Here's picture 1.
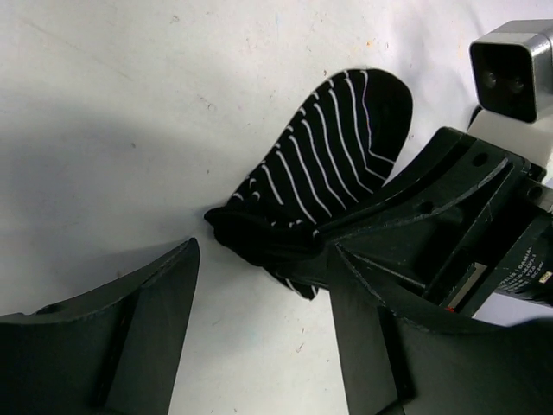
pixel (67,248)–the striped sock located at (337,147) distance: 14.3 cm
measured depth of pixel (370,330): 8.2 cm
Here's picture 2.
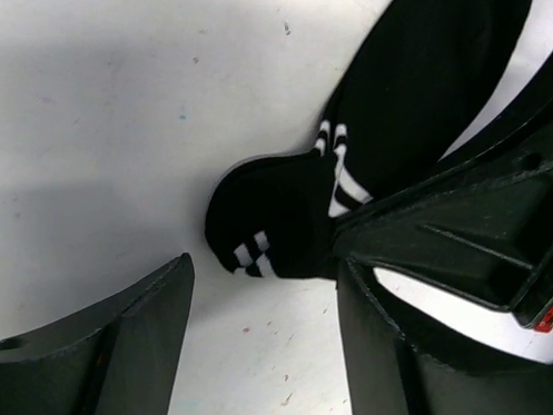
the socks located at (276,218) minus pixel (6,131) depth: 5.1 cm
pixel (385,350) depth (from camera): 8.0 cm
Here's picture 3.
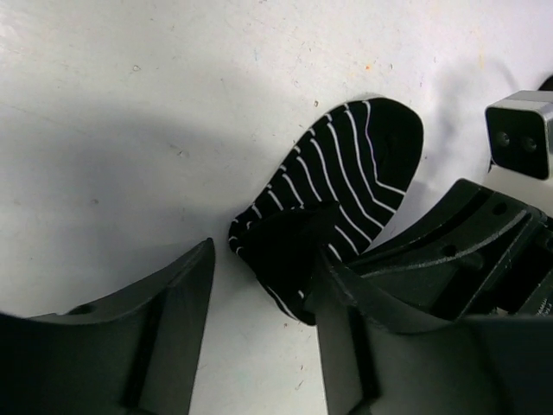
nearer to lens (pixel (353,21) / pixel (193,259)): pixel (193,259)
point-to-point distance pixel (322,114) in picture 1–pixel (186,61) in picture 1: 8.2 cm
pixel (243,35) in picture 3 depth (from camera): 13.7 cm
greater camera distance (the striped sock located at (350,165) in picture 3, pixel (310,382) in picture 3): pixel (310,382) in picture 3
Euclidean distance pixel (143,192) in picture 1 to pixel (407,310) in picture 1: 10.3 cm
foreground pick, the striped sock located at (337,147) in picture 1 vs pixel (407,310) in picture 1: pixel (407,310) in picture 1
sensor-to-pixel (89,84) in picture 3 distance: 10.9 cm
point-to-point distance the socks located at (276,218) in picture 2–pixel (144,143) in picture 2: 5.4 cm
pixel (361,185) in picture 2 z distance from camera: 18.7 cm
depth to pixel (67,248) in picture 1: 11.8 cm
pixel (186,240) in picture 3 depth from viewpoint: 14.6 cm
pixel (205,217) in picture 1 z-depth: 15.4 cm
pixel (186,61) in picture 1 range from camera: 13.0 cm
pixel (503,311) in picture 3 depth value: 18.0 cm
